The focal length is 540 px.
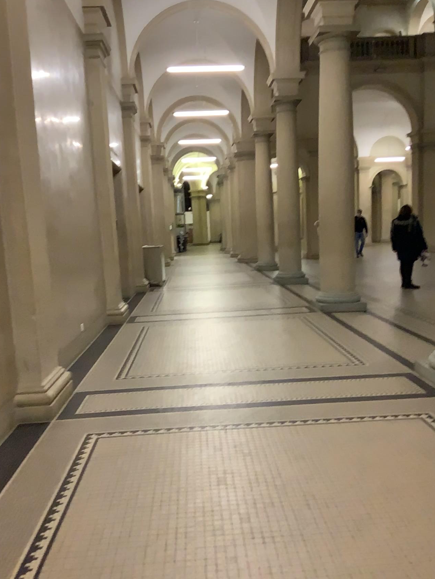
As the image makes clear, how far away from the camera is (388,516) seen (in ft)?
8.33

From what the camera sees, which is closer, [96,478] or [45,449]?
[96,478]

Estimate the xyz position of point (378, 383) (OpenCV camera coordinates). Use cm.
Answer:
(135, 79, 456)

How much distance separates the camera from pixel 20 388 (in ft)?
13.2

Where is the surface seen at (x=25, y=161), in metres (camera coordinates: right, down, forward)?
(-1.42, -0.95, 4.03)

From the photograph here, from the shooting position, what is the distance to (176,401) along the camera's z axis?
4.36 meters

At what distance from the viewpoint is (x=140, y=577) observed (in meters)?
2.18

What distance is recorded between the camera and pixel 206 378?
16.1 ft

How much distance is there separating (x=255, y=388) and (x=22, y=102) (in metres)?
2.89

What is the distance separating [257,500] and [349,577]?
2.29 ft

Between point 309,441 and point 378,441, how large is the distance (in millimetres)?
426

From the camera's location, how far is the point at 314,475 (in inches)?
118

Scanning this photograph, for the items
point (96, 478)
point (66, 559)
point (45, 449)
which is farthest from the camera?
point (45, 449)

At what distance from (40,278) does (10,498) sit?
1816mm

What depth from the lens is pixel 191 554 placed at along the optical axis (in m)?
2.31

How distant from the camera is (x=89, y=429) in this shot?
3.83 metres

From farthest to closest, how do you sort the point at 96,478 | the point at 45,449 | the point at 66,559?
the point at 45,449 > the point at 96,478 > the point at 66,559

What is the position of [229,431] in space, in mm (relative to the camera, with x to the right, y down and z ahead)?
(85, 971, 3686)

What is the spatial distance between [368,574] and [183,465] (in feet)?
4.37

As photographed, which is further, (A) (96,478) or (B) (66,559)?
(A) (96,478)

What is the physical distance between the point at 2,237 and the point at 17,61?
51.9 inches

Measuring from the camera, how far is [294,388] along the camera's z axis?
4557mm
